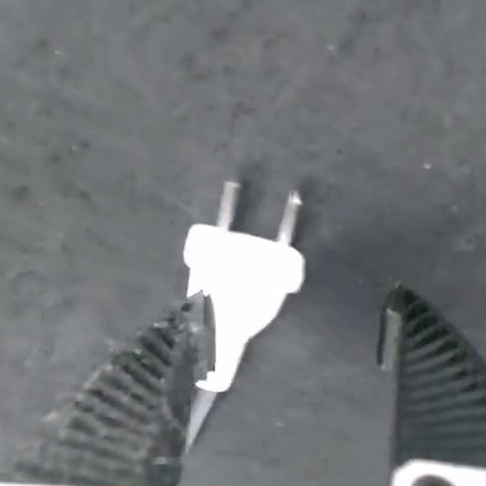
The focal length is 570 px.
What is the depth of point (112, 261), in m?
0.13
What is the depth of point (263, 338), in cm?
13.8
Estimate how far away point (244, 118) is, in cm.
11.3
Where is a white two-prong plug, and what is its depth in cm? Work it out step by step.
Position in the image: (248, 273)
Edges: (187, 289), (303, 282)
Span in the image = √((303 - 187)² + (289 - 282)²) = 116 px
Physical span ≈ 2.6 cm
Distance = focal length × physical span / span in the image = 570 × 2.6 / 116 = 12.8 cm
